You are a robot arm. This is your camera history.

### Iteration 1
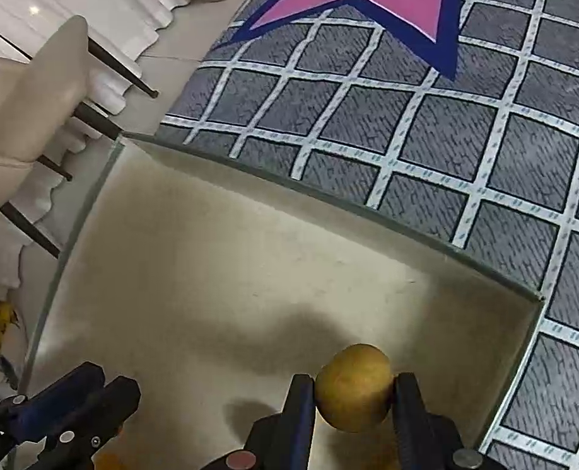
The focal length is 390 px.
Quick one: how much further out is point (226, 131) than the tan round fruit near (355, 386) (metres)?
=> 0.105m

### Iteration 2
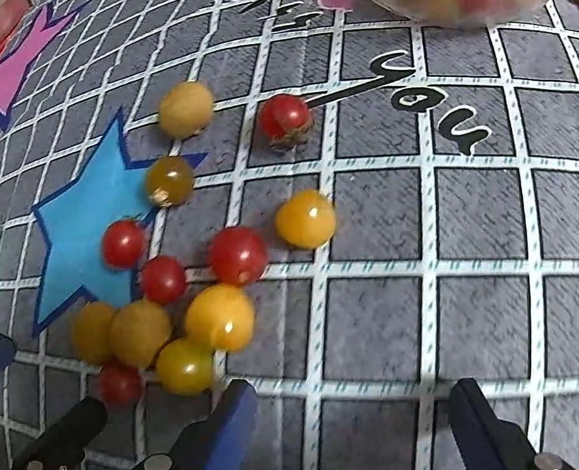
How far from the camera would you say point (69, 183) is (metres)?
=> 0.209m
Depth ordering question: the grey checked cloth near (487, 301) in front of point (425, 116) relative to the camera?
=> yep

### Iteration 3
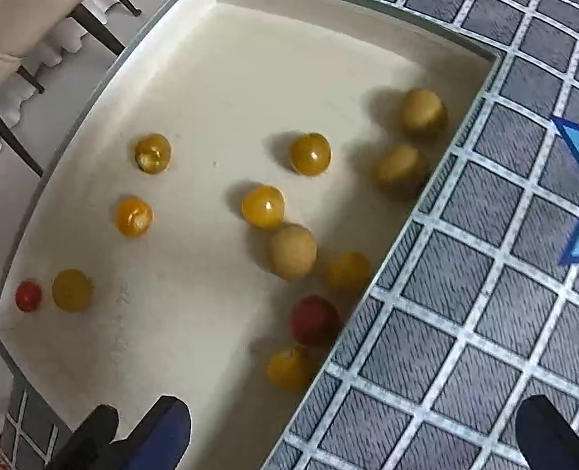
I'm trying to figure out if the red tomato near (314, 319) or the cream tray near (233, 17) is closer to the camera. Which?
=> the red tomato
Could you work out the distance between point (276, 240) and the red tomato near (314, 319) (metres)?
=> 0.039m
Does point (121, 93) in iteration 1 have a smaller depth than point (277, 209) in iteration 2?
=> nope
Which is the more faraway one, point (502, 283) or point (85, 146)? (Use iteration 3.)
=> point (85, 146)
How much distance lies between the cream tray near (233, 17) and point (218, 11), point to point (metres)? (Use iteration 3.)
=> 0.018m
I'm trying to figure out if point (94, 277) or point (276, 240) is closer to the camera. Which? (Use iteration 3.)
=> point (276, 240)
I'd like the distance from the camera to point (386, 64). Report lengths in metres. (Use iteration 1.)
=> 0.183m
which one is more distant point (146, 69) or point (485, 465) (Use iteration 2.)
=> point (146, 69)
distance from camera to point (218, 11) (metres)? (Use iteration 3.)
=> 0.253m
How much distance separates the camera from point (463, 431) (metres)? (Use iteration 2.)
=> 0.090m
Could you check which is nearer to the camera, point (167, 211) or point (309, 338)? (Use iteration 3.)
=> point (309, 338)
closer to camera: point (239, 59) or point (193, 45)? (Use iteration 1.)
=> point (239, 59)
